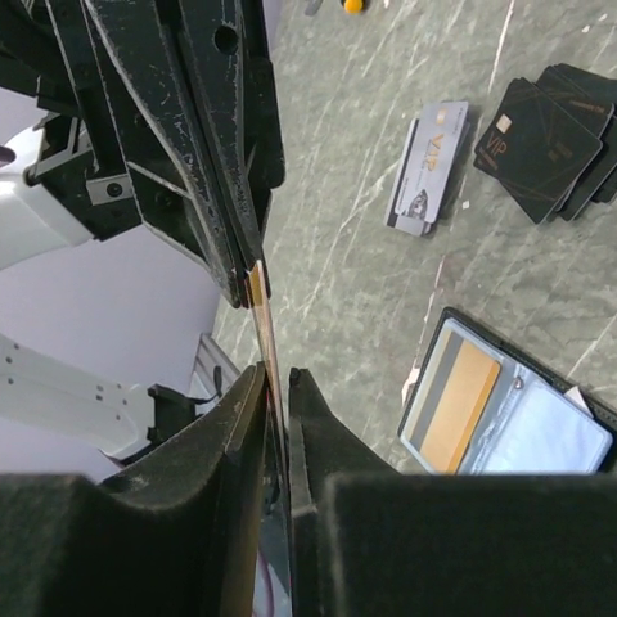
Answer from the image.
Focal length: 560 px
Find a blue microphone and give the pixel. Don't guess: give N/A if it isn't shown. N/A
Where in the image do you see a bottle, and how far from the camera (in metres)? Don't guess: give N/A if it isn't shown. N/A
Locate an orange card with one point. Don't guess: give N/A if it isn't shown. (x=460, y=399)
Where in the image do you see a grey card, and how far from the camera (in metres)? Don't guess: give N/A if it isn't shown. (x=429, y=167), 0.410 meters
